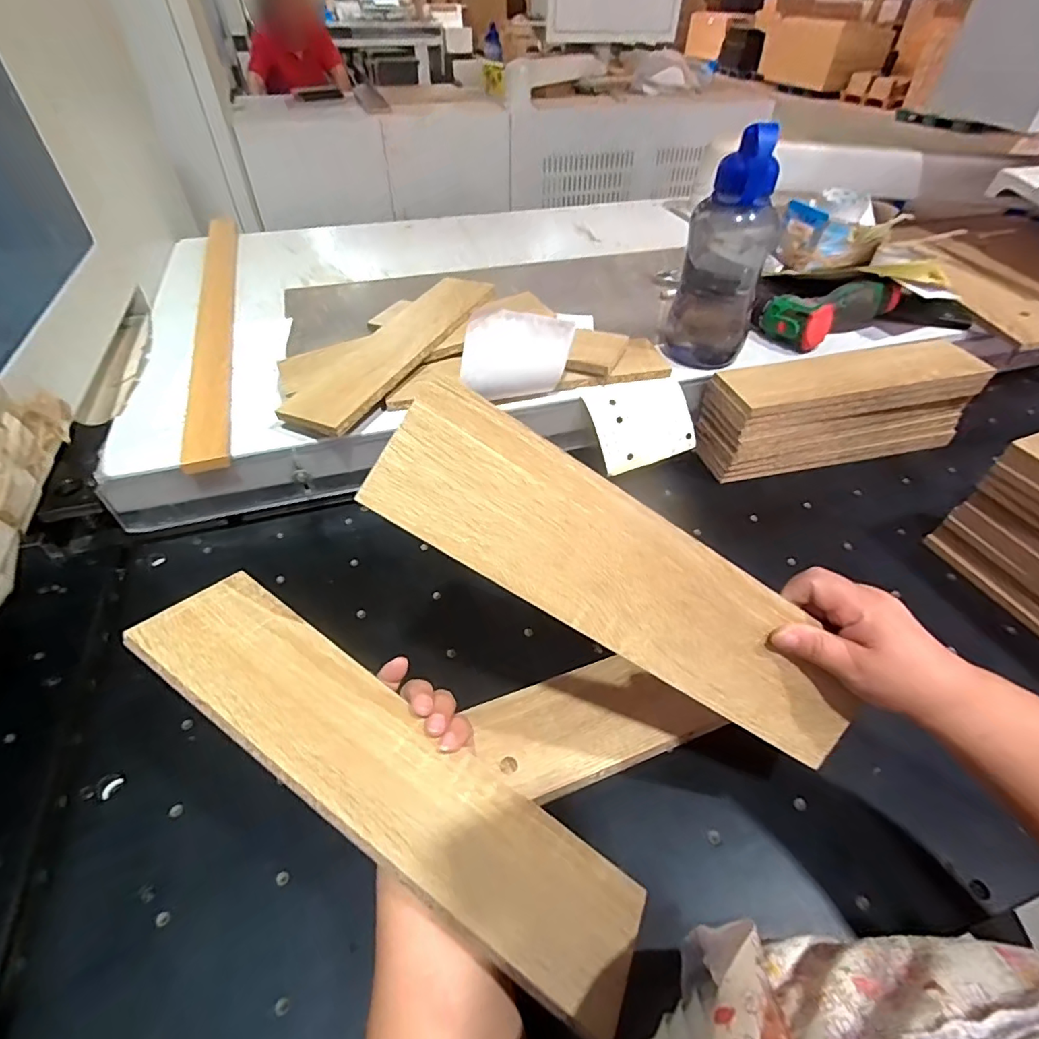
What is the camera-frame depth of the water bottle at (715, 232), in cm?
66.3
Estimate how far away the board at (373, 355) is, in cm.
68.7
